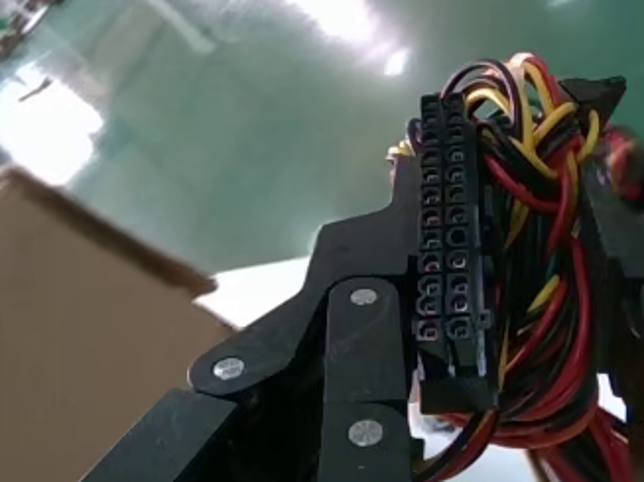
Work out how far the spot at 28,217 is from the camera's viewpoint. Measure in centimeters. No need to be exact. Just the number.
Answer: 42
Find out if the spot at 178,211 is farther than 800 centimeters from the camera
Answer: no
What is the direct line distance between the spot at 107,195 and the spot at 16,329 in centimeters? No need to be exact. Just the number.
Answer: 342
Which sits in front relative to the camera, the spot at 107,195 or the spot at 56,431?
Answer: spot at 56,431
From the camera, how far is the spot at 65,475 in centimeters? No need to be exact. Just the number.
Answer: 40
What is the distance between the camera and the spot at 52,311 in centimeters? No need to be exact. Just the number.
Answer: 41
